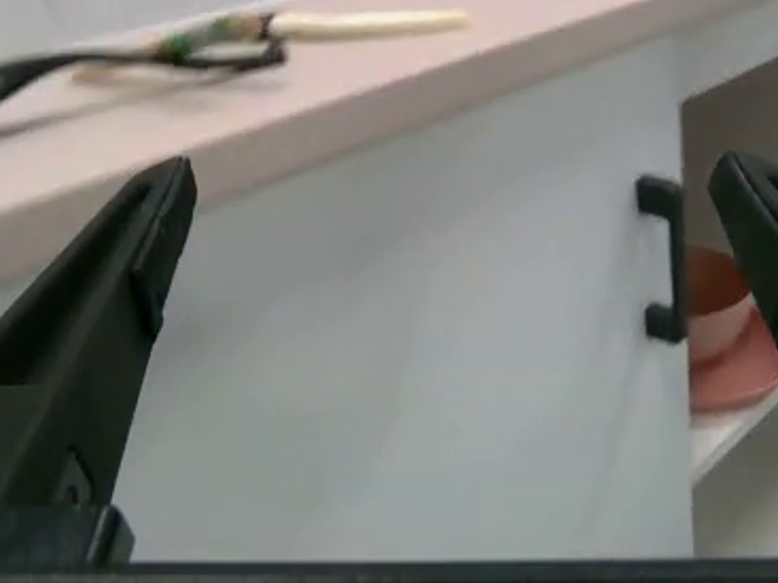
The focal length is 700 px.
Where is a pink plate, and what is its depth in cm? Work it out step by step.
Location: (734, 380)
Edges: (723, 357), (759, 398)
Apparent size = sqrt((759 - 723)**2 + (398 - 357)**2) = 55 px
True size ~ 4.7 cm
Distance = focal length * true size / apparent size = 700 * 4.7 / 55 = 59.8 cm
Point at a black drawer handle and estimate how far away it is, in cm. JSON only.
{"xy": [658, 189], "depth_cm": 32.8}
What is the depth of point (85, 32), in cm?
65.4
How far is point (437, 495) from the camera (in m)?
0.287
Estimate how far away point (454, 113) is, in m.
0.235
